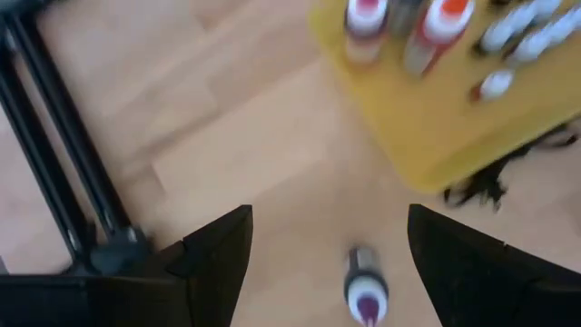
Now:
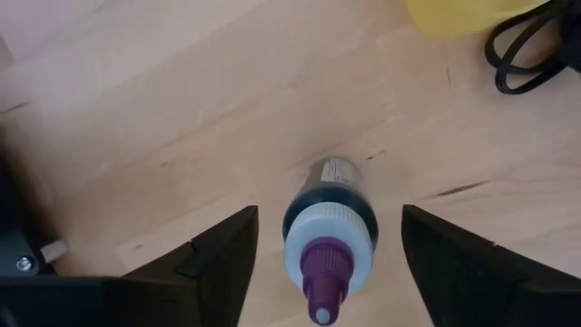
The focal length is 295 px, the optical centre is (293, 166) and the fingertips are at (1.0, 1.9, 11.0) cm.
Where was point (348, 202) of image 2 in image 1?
[373, 276]
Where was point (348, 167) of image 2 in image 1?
[369, 254]
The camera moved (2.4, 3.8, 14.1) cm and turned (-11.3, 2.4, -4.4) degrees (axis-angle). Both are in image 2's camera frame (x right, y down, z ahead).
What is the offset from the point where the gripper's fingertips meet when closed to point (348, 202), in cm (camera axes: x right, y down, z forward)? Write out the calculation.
Same point in image 1: (373, 276)
Lens distortion: too large to triangulate
Depth by eye ≈ 9.8 cm
Right of the camera = (x − centre x) × depth / focal length = (348 − 293) × 9.8 / 295 = 1.8 cm
Down from the camera = (y − centre y) × depth / focal length = (202 − 166) × 9.8 / 295 = 1.2 cm
From the fingertips = (right, down, depth) − fingertips = (1.8, 1.2, 9.8) − (1.0, 1.9, 11.0) = (0.8, -0.7, -1.2) cm
Between the fingers? maybe
